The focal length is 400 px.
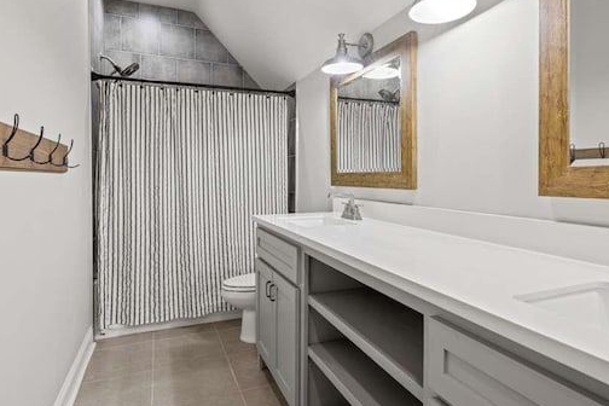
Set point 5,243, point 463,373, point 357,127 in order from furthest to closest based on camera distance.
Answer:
point 357,127, point 5,243, point 463,373

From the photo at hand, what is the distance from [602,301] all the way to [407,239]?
2.31 feet

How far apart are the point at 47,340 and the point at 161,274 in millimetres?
1259

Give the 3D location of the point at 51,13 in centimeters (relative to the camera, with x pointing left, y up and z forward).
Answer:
(111, 83, 176)

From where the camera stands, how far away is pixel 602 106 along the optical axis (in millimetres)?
1056

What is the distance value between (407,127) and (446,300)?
1206mm

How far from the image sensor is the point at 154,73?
3595 mm

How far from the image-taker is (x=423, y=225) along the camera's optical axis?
1.79 m

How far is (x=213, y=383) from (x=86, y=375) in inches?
30.1

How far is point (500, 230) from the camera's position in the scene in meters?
1.38

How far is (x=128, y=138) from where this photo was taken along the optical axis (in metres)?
2.84

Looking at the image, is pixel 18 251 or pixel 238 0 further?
pixel 238 0

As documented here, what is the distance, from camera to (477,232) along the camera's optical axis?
58.3 inches

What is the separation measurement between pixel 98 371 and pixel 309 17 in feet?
8.13

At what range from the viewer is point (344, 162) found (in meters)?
2.51

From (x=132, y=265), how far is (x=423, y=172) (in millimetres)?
2168

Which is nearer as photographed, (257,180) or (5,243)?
(5,243)

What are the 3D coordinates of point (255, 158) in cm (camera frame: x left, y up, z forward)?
(39, 36, 317)

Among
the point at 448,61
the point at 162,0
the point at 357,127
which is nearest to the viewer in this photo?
the point at 448,61

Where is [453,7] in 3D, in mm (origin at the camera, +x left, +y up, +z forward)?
(-529, 691, 1340)

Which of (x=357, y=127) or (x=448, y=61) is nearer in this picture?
(x=448, y=61)

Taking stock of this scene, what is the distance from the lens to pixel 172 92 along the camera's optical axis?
2928 millimetres

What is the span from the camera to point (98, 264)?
9.36 feet
